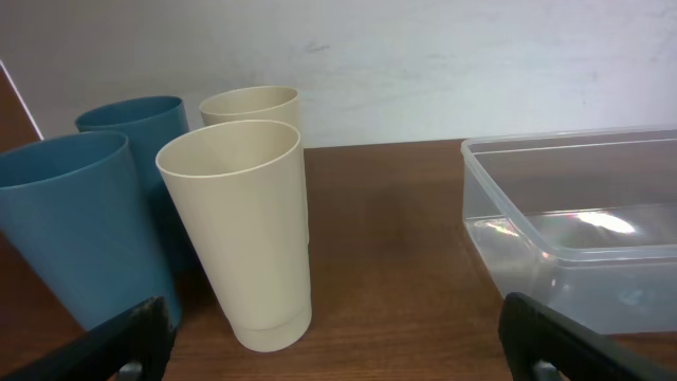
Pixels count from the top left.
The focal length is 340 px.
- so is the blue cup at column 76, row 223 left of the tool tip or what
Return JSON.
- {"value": true}
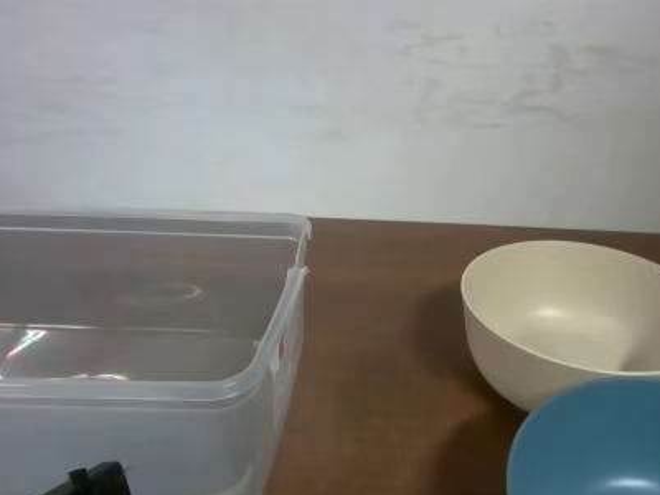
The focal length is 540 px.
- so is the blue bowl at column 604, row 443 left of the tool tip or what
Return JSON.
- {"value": false}
